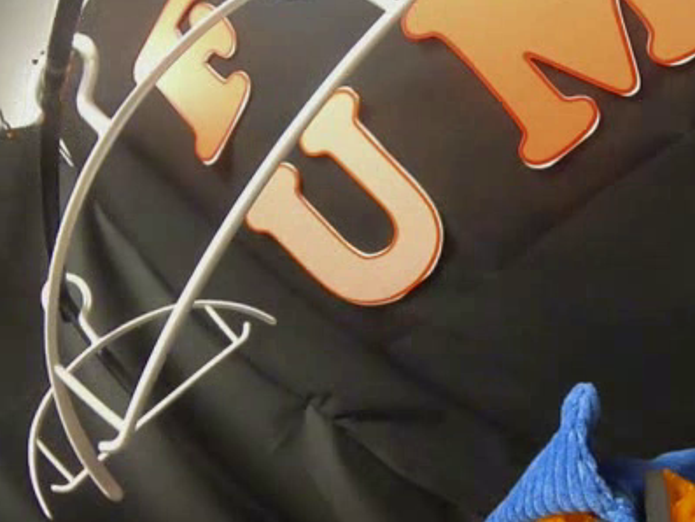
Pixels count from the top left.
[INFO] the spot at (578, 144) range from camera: 23.9 in
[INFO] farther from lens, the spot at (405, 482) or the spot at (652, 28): the spot at (405, 482)
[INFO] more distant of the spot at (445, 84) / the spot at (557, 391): the spot at (557, 391)
